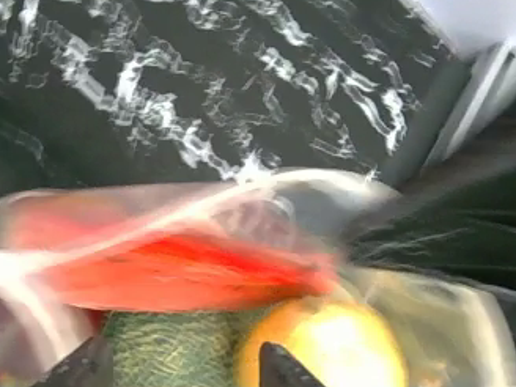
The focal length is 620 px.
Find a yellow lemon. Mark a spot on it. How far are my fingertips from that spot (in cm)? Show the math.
Where the fingertips would meet: pixel (189, 351), depth ≈ 14.9 cm
Yellow lemon: pixel (343, 343), depth ≈ 24.2 cm
Ahead = object depth - fingertip depth = 24.2 - 14.9 = 9.3 cm
Right of the fingertips ≈ 6.0 cm
Down from the fingertips ≈ 0.9 cm
Total distance = √(ahead² + right² + down²) = √(9.3² + 6.0² + 0.9²) = 11.1 cm
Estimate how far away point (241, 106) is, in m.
0.47
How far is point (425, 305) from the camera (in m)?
0.21
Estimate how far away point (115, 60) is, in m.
0.43
